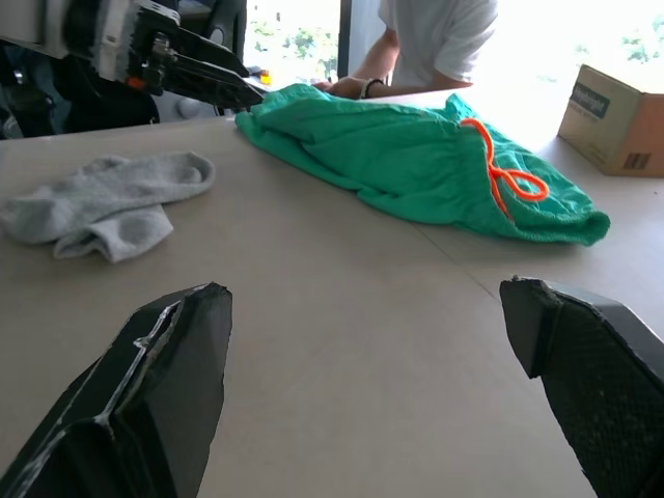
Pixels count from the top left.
### how long is the thing, the shorts at pixel (415, 166)
Roughly is fine. Write numbers in words.
Thirty-eight centimetres

### If I'm looking through this camera, how far away is the socks at pixel (108, 202)? Roughly is fine. Write numbers in words.
Thirty-five centimetres

